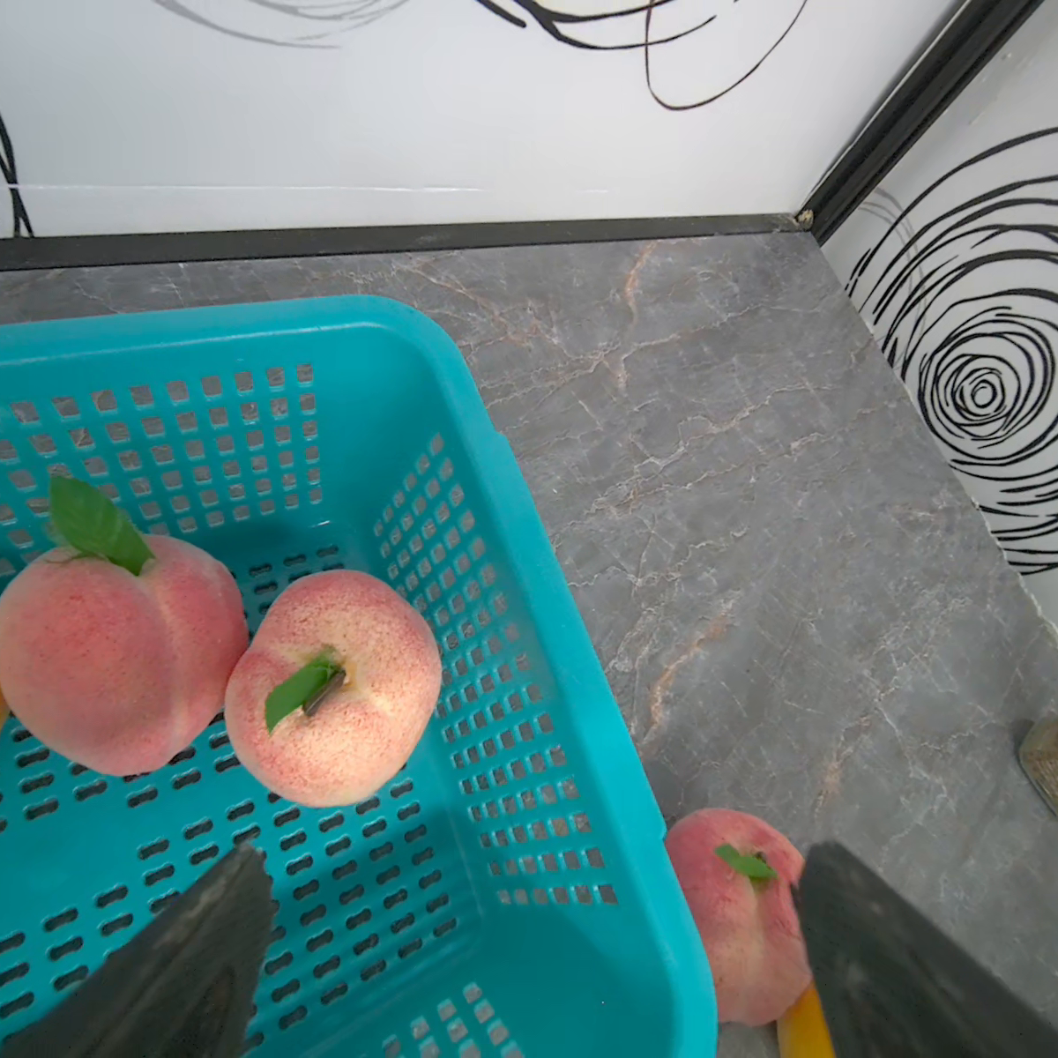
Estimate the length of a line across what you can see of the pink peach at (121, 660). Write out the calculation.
Real size ≈ 6.7 cm
Edge pixels: (107, 561), (137, 772)
Size in pixels = √((137 - 107)² + (772 - 561)²) = 213 px
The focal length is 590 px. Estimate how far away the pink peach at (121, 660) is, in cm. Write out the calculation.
Depth = focal length · real size / size in pixels = 590 · 6.7 / 213 = 18.6 cm
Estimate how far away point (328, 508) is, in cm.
28.0
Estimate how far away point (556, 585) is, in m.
0.203
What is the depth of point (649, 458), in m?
0.378
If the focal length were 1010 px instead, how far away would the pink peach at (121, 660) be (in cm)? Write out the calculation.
Depth = focal length · real size / size in pixels = 1010 · 6.7 / 213 = 31.8 cm
